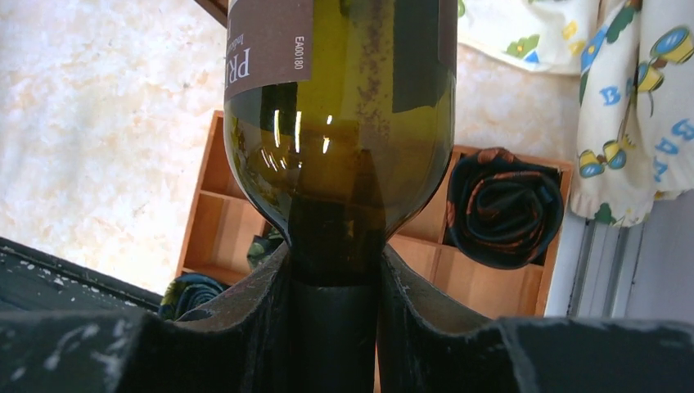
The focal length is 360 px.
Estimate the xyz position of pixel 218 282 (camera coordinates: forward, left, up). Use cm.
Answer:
(35.2, 12.9, -8.4)

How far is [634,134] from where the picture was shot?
276 mm

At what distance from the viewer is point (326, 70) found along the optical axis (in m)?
0.09

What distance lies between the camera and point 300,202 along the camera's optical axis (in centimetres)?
10.0

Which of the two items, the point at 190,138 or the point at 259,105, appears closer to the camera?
the point at 259,105

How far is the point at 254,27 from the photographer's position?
0.323 ft

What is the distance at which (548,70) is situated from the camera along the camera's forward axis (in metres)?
0.32

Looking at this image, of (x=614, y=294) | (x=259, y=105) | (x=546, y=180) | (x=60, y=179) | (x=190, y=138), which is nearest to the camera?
(x=259, y=105)

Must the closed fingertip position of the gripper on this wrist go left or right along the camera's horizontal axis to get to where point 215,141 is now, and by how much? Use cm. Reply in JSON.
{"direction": "left", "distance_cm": 13.8}

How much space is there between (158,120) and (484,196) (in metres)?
0.41

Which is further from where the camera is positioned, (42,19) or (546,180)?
(42,19)

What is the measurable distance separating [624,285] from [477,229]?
6.36 inches

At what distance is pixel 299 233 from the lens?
105mm

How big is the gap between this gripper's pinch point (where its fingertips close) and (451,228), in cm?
15.7

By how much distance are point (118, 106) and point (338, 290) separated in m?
0.52

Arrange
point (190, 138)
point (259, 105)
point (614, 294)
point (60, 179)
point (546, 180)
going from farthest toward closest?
point (60, 179), point (190, 138), point (614, 294), point (546, 180), point (259, 105)

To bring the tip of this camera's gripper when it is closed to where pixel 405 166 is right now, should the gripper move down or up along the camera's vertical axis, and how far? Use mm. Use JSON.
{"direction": "up", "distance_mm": 30}

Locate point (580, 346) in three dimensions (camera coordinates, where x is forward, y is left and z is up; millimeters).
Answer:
(33, -22, -14)

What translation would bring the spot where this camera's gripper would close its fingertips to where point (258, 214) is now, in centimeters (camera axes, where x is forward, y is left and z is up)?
(25.5, 9.8, 0.2)

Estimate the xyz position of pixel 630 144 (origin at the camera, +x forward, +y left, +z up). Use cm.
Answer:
(27.6, -22.4, 4.3)

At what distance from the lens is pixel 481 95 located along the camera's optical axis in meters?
0.35

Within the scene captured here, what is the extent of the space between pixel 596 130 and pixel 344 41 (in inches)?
10.43

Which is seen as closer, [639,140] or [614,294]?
[639,140]

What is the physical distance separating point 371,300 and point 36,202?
629mm

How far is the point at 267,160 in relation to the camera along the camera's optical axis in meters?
0.10

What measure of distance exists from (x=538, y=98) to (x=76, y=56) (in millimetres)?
617

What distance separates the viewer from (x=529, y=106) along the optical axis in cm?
33.7
